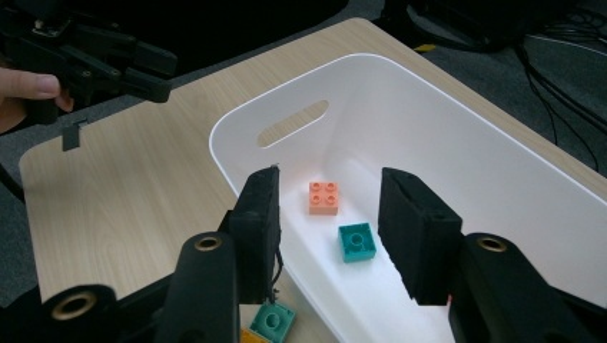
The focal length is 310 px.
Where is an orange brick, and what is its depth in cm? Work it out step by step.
Position in the image: (324, 197)
Opposite edges: (323, 182), (323, 215)
Size in the image = 215 − 182 = 33 px
Physical size ≈ 3.7 cm
Depth = focal length × physical size ÷ size in the image = 310 × 3.7 ÷ 33 = 34.8 cm
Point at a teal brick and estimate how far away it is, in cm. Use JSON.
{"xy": [355, 240], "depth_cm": 31.6}
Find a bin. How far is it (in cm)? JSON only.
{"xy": [458, 150], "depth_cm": 26.5}
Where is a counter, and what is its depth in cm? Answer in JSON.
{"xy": [129, 207], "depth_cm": 36.5}
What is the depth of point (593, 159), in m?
1.169
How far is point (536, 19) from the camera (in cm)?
147.8
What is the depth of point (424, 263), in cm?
7.4
